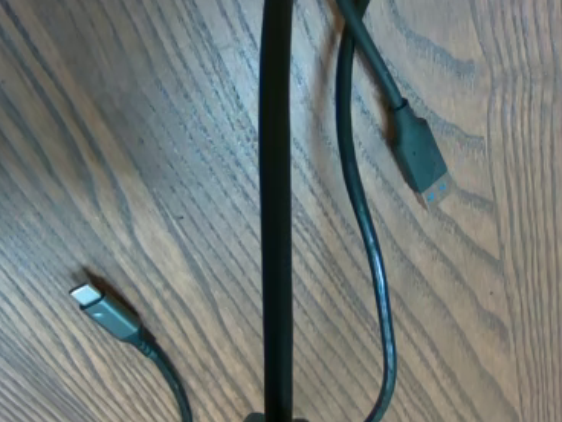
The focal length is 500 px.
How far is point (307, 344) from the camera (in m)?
0.223
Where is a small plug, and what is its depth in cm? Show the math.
Position in the image: (414, 142)
Edge pixels: (397, 162), (437, 146)
Span in pixels = sqrt((437 - 397)**2 + (162 - 146)**2) = 43 px
Actual span ~ 1.6 cm
Distance from the camera = focal length * actual span / span in pixels = 500 * 1.6 / 43 = 18.6 cm
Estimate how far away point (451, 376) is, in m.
0.265
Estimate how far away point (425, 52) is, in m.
0.168
